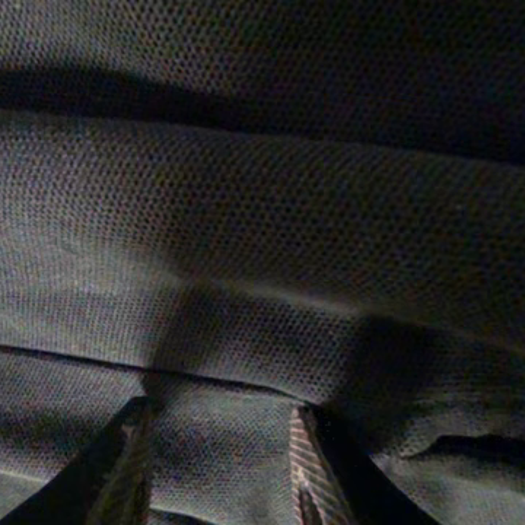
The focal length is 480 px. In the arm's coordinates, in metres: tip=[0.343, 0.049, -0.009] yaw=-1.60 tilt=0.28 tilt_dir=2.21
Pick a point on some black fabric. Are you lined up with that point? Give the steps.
Black fabric: pixel (355, 218)
Where the gripper would land: (225, 434)
Error right in the picture: about 0.018 m
Error up in the picture: about 0.052 m
Picture right, in the arm's axes = (cos(yaw), sin(yaw)) = (cos(-1.60), sin(-1.60)) = (-0.029, -1.000)
Picture up, in the arm's axes = (-sin(yaw), cos(yaw)) = (1.000, -0.029)
Move = error right * picture right + error up * picture up = 0.018 * (-0.029, -1.000) + 0.052 * (1.000, -0.029) = (0.051, -0.020) m
New position = tip + move = (0.343, 0.049) + (0.051, -0.020) = (0.394, 0.029) m
Distance to move = sqrt(0.051^2 + (-0.020)^2) = 0.055 m
Lined up (within 0.02 m)? 0.055 >= 0.02, so no
